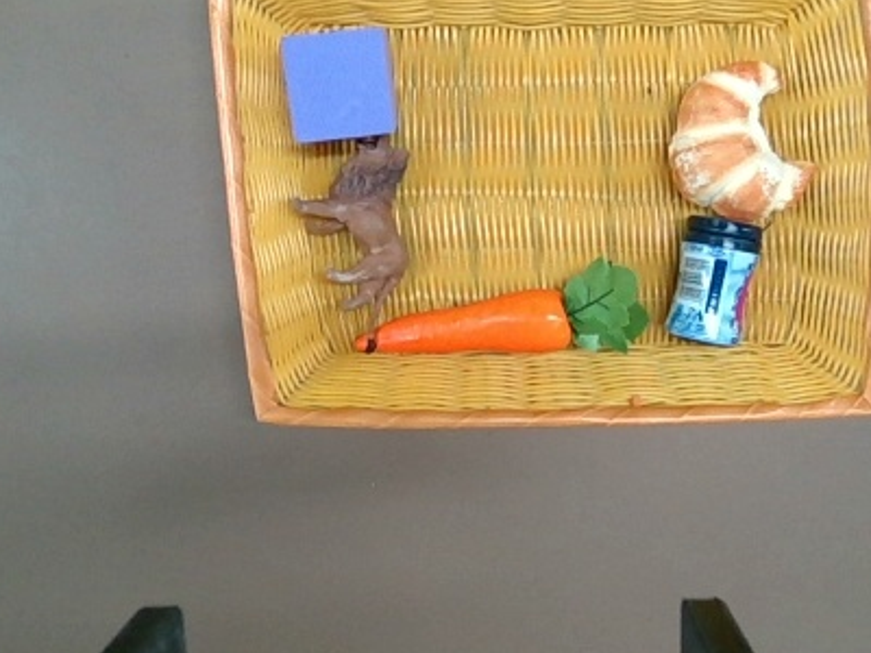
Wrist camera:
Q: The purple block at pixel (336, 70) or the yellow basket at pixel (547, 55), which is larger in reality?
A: the yellow basket
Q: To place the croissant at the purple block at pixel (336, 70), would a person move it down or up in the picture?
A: up
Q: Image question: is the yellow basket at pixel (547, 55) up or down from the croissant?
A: up
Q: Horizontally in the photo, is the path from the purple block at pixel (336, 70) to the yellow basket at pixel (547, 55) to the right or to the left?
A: right
